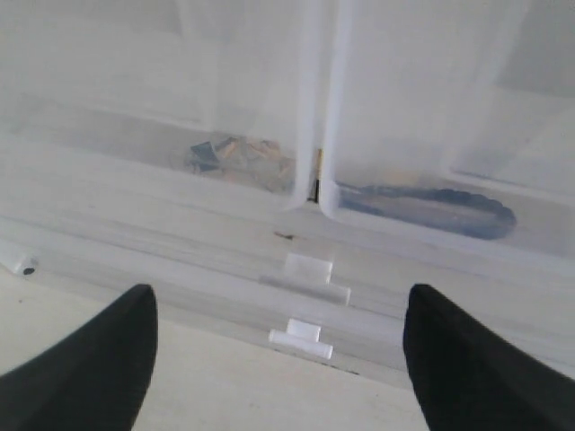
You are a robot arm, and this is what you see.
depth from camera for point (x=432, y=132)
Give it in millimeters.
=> I'd say 91 millimeters.
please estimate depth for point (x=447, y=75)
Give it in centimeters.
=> Looks like 7.9 centimeters.
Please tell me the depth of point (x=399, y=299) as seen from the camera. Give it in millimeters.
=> Approximately 168 millimeters.
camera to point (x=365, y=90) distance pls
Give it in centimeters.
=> 8.4 centimeters.
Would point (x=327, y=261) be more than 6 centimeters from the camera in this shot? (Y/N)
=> Y
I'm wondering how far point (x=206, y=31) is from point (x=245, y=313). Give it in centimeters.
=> ~17.4 centimeters
